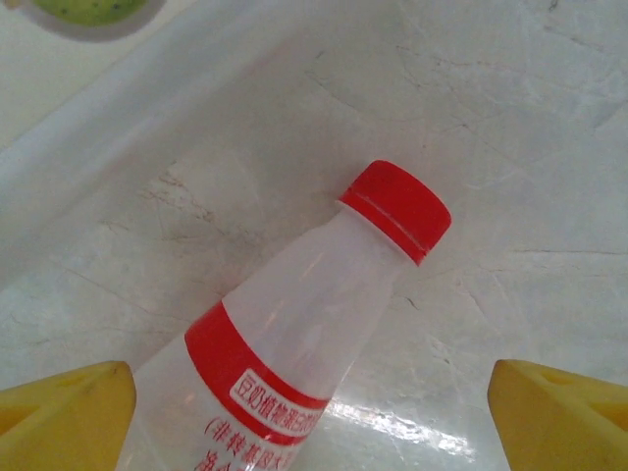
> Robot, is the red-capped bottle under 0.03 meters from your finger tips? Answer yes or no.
Yes.
